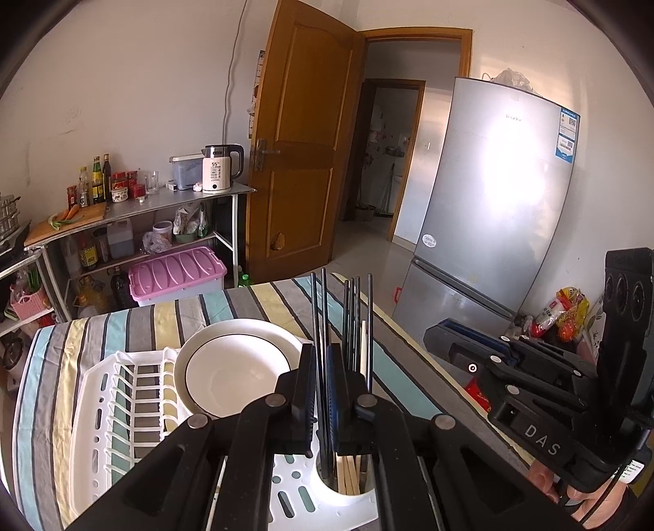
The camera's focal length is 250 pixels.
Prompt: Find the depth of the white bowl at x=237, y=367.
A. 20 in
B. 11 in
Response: B.

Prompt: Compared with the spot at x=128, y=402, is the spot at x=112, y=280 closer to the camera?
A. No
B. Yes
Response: A.

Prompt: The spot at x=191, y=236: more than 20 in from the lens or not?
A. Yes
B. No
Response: A.

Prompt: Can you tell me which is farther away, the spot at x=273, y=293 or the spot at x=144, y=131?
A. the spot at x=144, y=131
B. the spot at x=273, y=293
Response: A.

